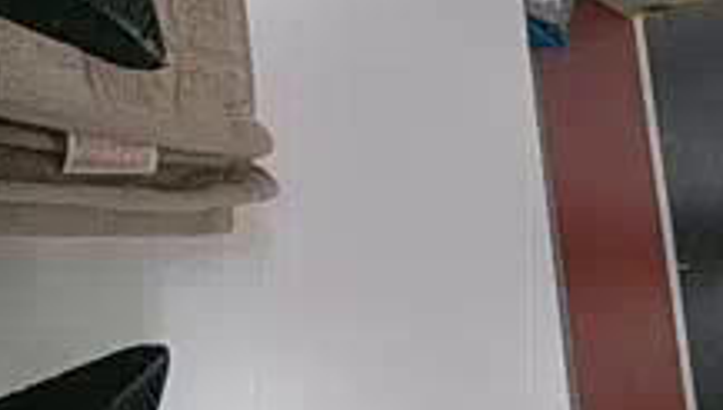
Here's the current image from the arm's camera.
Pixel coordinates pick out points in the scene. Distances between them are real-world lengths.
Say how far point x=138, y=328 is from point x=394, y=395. Estimated: 4.8 inches.
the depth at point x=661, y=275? I'd estimate 107.4 inches.
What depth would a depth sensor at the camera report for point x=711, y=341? About 118.5 inches from the camera.
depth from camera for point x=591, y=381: It's about 86.6 inches away.
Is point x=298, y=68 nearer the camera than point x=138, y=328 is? No.
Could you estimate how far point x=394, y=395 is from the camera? 12.5 inches.
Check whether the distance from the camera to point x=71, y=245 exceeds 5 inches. Yes.
